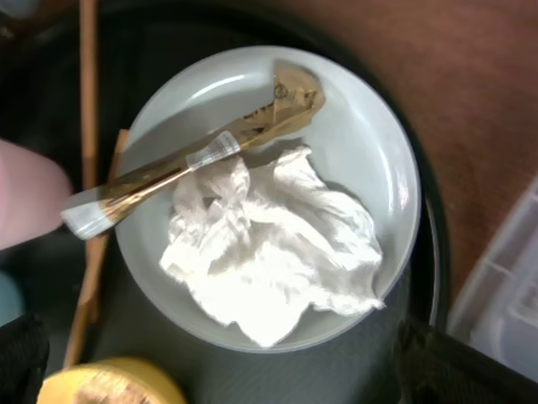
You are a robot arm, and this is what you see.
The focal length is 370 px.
**Grasp planning: width of the white napkin?
a: 0.125 m
b: 0.203 m**
a

**The black tray or the white napkin: which one is farther away from the camera?
a: the white napkin
b: the black tray**
b

